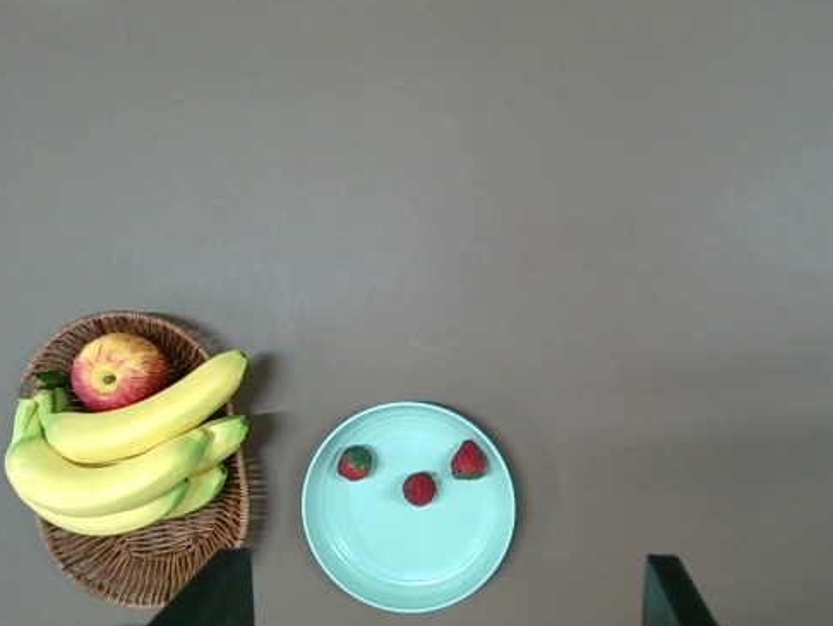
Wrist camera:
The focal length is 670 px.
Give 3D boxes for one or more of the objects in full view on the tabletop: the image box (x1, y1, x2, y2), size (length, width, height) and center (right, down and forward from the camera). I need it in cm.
1. turquoise plate: [302, 401, 516, 612], [19.6, 19.4, 1.6], [-0.8, 18.4, 63.2] cm

